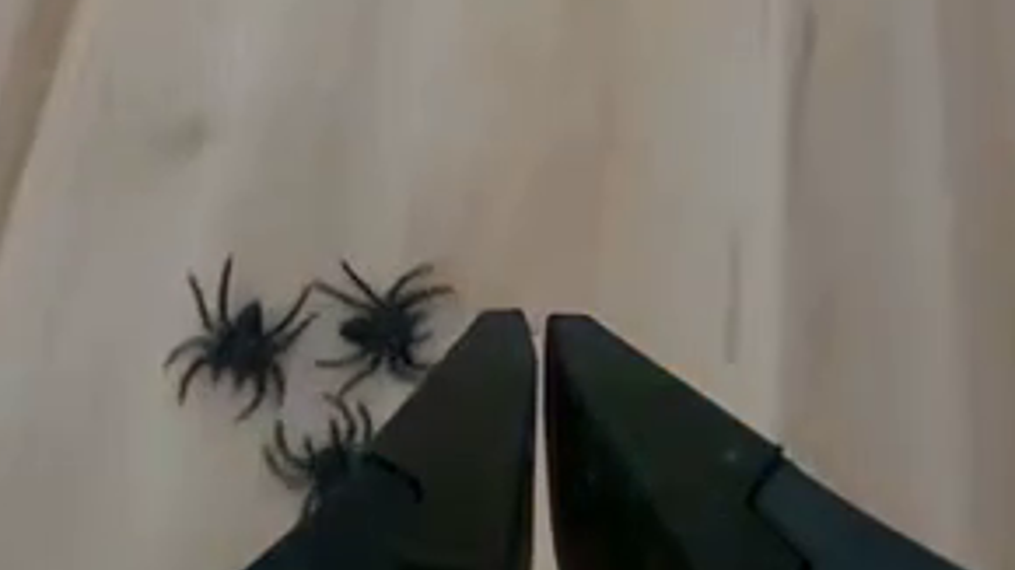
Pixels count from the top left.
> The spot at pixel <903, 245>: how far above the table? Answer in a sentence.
Its height is 0.0 cm.
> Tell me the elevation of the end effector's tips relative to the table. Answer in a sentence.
The tips are 13.8 cm up.
